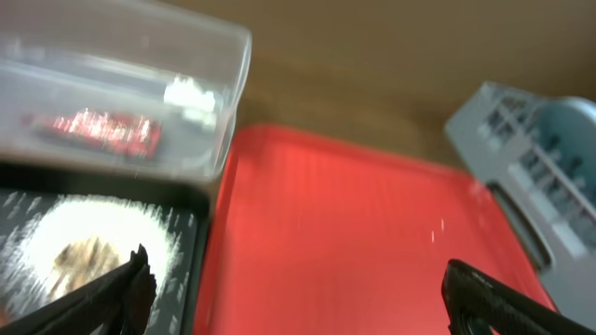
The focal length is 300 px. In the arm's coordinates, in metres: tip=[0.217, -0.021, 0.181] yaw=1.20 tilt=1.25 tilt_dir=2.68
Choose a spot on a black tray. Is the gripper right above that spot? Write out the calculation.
Black tray: at (28, 178)
Going straight down, the gripper lands: below the picture
Gap right in the picture ≈ -0.199 m
Gap up in the picture ≈ 0.134 m
Picture right, in the arm's axes = (cos(yaw), sin(yaw)) = (cos(1.20), sin(1.20)) = (0.362, 0.932)
Picture up, in the arm's axes = (-sin(yaw), cos(yaw)) = (-0.932, 0.362)
Move = gap right × picture right + gap up × picture up = -0.199 × (0.362, 0.932) + 0.134 × (-0.932, 0.362) = (-0.197, -0.137) m
Goal = tip + move = (0.217, -0.021) + (-0.197, -0.137) = (0.020, -0.158) m
Length of the move = √((-0.197)² + (-0.137)²) = 0.240 m
Lined up (within 0.02 m)? 0.240 ≥ 0.02, so no
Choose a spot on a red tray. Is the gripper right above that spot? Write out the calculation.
Red tray: at (346, 219)
Going straight down, the gripper lands: below the picture
Gap right in the picture ≈ 0.118 m
Gap up in the picture ≈ 0.172 m
Picture right, in the arm's axes = (cos(yaw), sin(yaw)) = (cos(1.20), sin(1.20)) = (0.362, 0.932)
Picture up, in the arm's axes = (-sin(yaw), cos(yaw)) = (-0.932, 0.362)
Move = gap right × picture right + gap up × picture up = 0.118 × (0.362, 0.932) + 0.172 × (-0.932, 0.362) = (-0.118, 0.172) m
Goal = tip + move = (0.217, -0.021) + (-0.118, 0.172) = (0.099, 0.151) m
Length of the move = √((-0.118)² + 0.172²) = 0.209 m
Lined up (within 0.02 m)? 0.209 ≥ 0.02, so no
